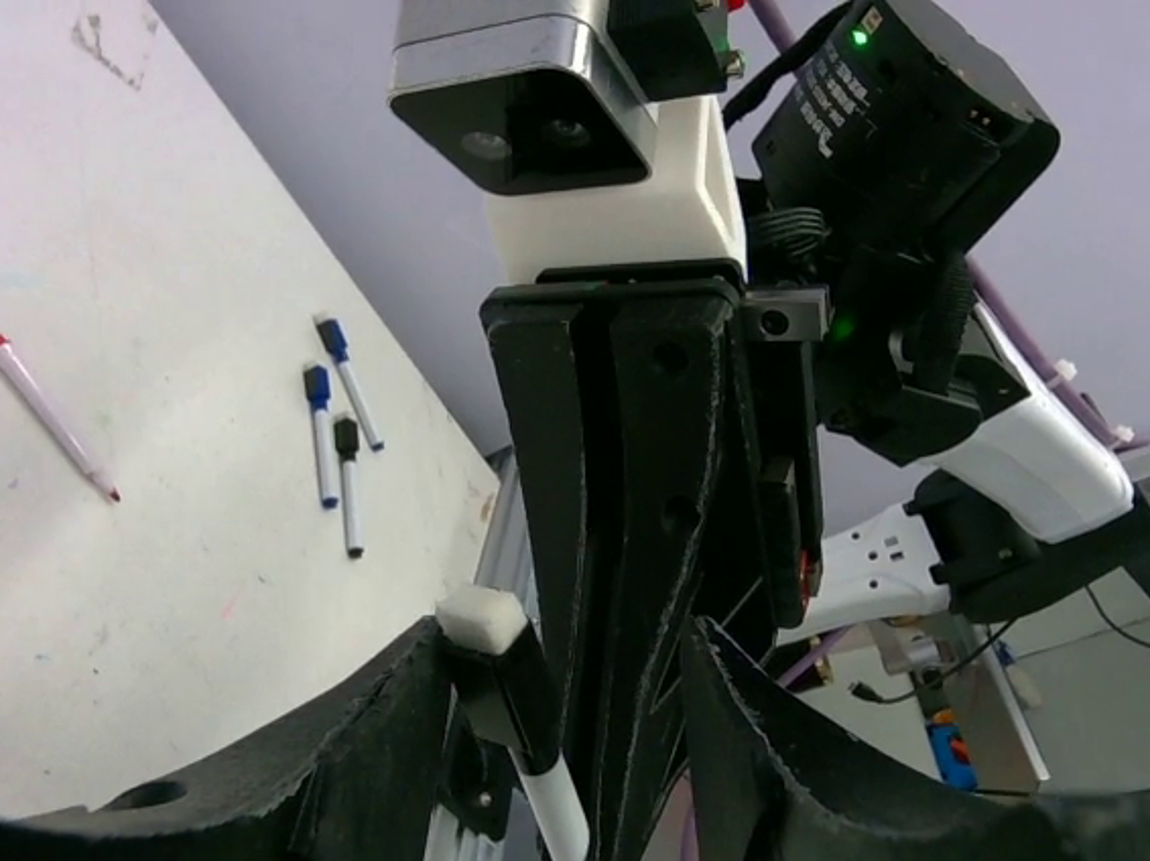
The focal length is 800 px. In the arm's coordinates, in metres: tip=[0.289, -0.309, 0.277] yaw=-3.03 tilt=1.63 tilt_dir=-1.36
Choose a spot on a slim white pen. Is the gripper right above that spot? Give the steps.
Slim white pen: at (3, 354)
Where the gripper would land: left of the image
Gap right in the image ≈ -0.075 m (measured parallel to the ground, though from here the point appears right of the landing spot)
Gap up in the image ≈ 0.213 m
Image right, in the arm's axes = (cos(yaw), sin(yaw)) = (cos(-3.03), sin(-3.03)) = (-0.994, -0.111)
Image up, in the arm's axes = (-sin(yaw), cos(yaw)) = (0.111, -0.994)
Move = gap right * image right + gap up * image up = -0.075 * (-0.994, -0.111) + 0.213 * (0.111, -0.994) = (0.098, -0.203) m
Goal = tip + move = (0.289, -0.309) + (0.098, -0.203) = (0.387, -0.512) m
Distance to move = sqrt(0.098^2 + (-0.203)^2) = 0.225 m
Lined up (within 0.02 m)? 0.225 >= 0.02, so no
